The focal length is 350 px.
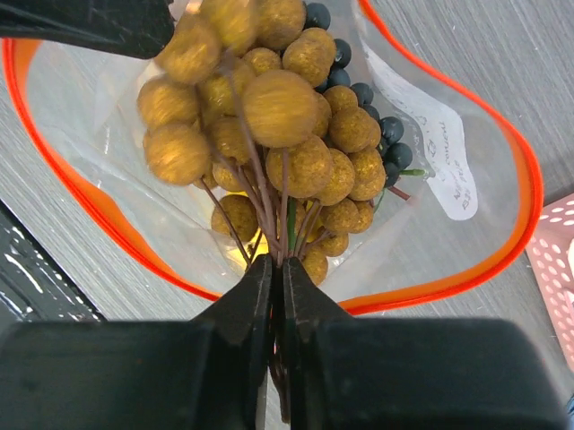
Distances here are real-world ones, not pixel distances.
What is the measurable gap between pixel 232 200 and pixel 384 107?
218 millimetres

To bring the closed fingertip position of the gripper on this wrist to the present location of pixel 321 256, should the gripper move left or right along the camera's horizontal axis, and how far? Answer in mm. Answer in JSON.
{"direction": "right", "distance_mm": 24}

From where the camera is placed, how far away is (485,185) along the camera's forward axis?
345 mm

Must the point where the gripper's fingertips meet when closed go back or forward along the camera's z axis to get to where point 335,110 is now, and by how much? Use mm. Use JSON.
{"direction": "forward", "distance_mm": 27}

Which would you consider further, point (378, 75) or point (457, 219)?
point (457, 219)

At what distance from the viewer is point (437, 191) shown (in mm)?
346

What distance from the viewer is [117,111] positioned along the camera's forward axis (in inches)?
12.53

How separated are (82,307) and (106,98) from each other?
209 millimetres

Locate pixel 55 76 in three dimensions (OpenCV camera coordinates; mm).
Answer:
(-203, -127, 311)

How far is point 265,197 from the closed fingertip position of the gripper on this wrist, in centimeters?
2.8

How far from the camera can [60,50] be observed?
12.09 inches

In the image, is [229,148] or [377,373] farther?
[229,148]

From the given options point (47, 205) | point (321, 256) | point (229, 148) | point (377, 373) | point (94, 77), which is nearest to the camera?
point (377, 373)

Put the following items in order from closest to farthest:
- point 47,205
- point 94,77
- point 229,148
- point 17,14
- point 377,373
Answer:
point 377,373, point 17,14, point 229,148, point 94,77, point 47,205

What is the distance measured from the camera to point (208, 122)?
140 millimetres

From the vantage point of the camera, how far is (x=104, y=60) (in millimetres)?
310

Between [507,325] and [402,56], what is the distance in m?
0.336

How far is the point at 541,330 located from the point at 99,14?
1.567 ft

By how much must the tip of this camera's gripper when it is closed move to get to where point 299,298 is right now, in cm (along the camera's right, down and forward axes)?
(0.7, 0.4, -5.5)

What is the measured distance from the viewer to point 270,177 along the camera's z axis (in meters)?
0.141

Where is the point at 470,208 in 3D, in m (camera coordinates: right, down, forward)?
(0.189, -0.011, 0.351)

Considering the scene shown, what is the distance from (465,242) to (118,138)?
1.166ft

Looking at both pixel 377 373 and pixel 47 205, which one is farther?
pixel 47 205

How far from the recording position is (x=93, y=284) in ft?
1.161

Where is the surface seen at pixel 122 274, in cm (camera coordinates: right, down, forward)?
(-16.1, 5.6, 35.3)

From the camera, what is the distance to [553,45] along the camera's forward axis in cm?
32.1
